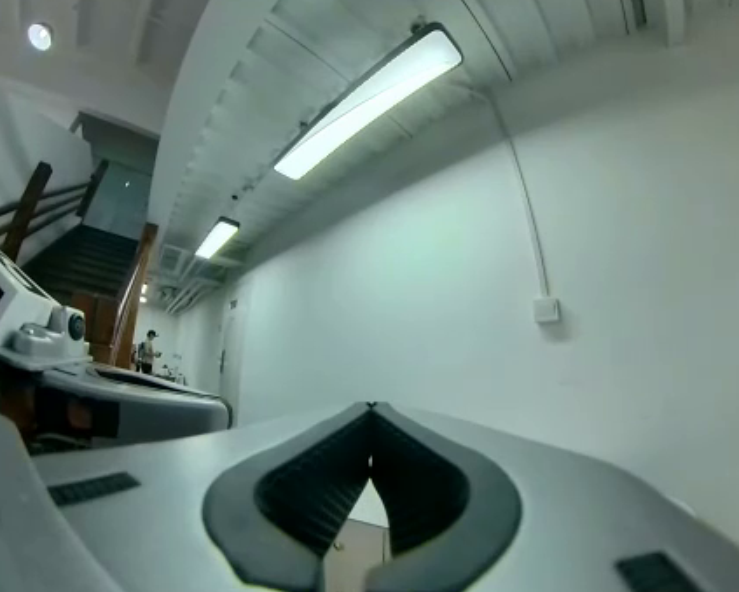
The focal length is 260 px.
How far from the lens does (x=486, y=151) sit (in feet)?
3.722

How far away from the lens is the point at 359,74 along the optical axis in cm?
113.5

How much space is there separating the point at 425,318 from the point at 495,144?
940 millimetres

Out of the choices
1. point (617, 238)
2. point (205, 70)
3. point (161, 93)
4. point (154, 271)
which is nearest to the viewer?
point (617, 238)

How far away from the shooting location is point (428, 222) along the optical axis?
1.329 meters

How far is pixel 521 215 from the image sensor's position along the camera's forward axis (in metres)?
0.979

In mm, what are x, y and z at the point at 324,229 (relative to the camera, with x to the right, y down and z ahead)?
(-375, -542, 2097)

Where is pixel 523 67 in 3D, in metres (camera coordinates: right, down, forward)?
(0.814, -1.198, 0.972)

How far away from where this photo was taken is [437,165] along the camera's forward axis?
134.8cm

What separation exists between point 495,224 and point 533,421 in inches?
32.12

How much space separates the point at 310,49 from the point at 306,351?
1919 millimetres

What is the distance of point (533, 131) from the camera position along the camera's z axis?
37.66 inches

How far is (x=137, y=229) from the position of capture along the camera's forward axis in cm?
252.5

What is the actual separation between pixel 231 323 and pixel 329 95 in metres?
3.208

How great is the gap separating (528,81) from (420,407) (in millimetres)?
1746

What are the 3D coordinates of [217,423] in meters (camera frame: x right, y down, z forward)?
(-0.084, 0.072, 0.129)

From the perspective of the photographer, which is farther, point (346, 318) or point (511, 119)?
point (346, 318)

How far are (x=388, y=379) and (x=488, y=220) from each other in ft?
3.036

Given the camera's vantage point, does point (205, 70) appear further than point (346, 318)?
No

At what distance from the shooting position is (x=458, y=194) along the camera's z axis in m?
1.221

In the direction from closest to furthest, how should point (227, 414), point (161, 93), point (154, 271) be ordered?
point (227, 414) < point (161, 93) < point (154, 271)

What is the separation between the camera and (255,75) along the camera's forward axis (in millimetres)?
1111

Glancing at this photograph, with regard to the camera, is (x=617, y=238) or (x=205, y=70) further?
(x=205, y=70)
